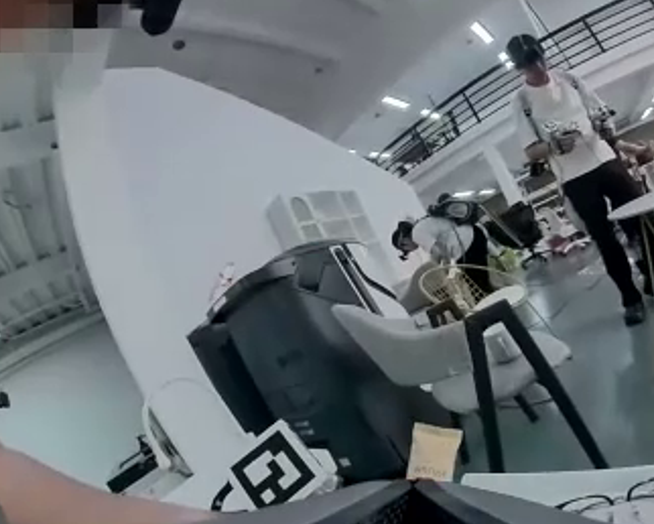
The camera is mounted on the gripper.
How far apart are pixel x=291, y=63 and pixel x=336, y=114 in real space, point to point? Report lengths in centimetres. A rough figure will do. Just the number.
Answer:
122
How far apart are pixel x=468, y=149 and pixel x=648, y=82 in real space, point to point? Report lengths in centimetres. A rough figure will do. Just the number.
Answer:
343
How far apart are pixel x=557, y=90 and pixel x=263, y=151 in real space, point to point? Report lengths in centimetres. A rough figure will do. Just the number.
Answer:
260
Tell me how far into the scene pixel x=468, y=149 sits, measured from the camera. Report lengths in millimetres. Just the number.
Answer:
4900
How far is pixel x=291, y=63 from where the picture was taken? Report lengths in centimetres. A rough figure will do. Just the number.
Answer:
512
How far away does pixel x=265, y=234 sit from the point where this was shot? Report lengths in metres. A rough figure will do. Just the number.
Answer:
2.73
